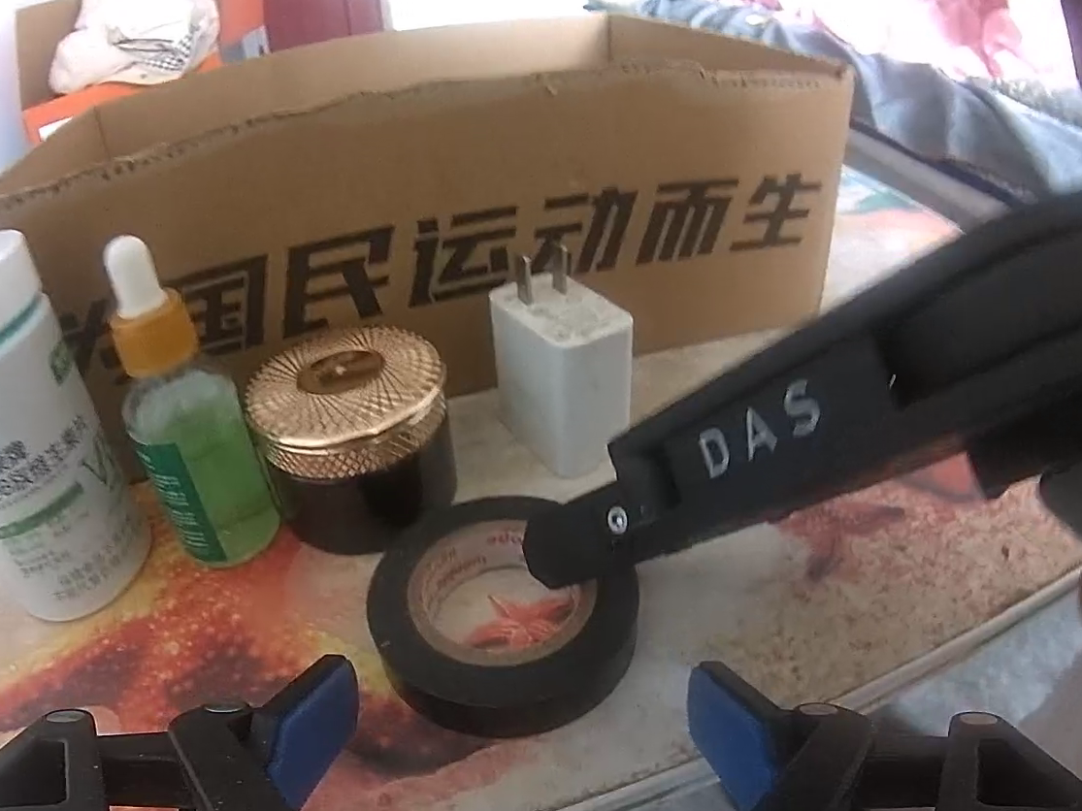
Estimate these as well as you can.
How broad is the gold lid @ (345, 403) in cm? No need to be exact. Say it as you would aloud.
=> five centimetres
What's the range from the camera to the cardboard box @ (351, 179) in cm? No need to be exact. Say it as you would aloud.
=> nineteen centimetres
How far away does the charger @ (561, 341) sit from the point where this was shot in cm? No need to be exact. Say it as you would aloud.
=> nineteen centimetres
